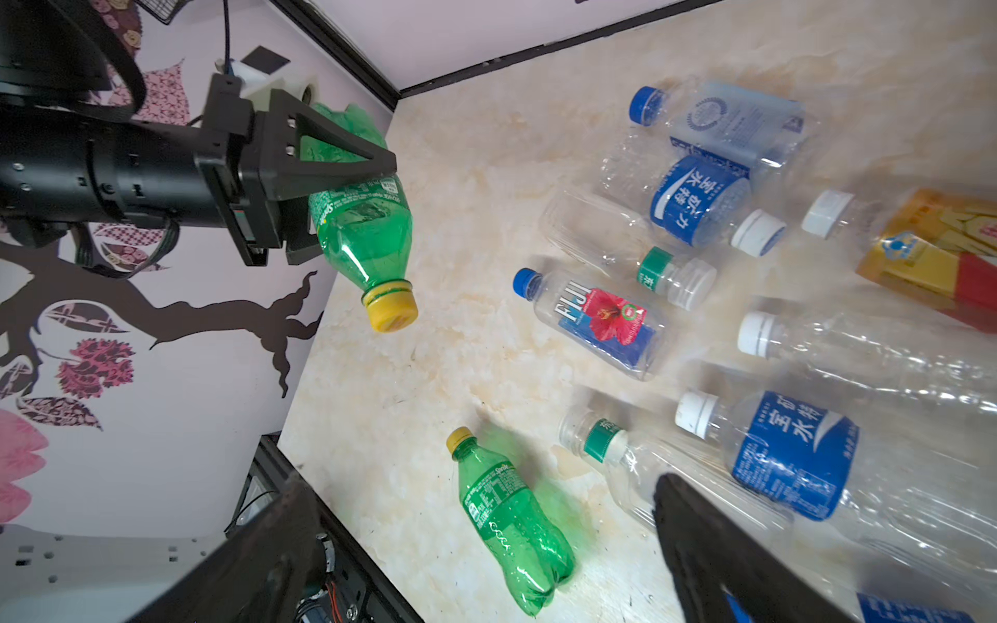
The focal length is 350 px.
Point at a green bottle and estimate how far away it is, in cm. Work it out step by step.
Pixel: (527, 543)
Edges: (478, 533), (534, 498)
Size in the image = √((534 − 478)² + (533 − 498)²) = 66 px
True size ≈ 5.7 cm
Distance = focal length × true size ÷ size in the image = 350 × 5.7 ÷ 66 = 30.2 cm
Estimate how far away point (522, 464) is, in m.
0.37
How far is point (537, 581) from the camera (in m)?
0.28
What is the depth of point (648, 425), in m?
0.31
